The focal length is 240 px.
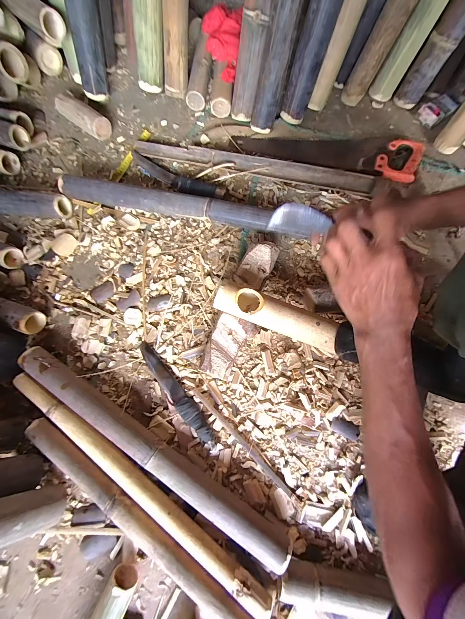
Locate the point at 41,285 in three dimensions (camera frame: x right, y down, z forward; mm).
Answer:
(-473, -60, 586)

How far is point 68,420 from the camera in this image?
492mm

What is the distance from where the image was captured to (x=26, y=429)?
48.1 centimetres

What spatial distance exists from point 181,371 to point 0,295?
0.480 metres

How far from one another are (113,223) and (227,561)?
0.774 metres

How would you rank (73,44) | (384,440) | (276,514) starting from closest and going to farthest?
(384,440), (276,514), (73,44)

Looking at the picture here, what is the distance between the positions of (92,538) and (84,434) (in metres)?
0.207

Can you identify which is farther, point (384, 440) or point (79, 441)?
point (79, 441)

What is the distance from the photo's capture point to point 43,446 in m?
0.473

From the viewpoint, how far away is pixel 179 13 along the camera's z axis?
552 millimetres

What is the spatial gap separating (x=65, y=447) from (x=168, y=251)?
47.6 cm

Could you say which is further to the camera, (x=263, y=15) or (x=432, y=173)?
(x=432, y=173)

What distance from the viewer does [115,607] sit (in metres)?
0.415

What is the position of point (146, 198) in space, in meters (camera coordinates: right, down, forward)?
(-0.209, -0.270, 0.575)

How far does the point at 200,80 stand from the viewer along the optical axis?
65.6 centimetres

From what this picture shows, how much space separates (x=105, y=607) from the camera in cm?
41.6

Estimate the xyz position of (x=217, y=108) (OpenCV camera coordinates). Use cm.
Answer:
(-4.3, -56.2, 65.9)

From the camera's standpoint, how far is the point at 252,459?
0.504m

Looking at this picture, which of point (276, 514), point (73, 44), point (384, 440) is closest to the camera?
point (384, 440)

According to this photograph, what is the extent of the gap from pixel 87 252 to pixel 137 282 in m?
0.164

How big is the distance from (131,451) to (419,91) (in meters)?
1.128

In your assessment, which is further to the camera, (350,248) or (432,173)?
(432,173)

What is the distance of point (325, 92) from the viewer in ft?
2.069
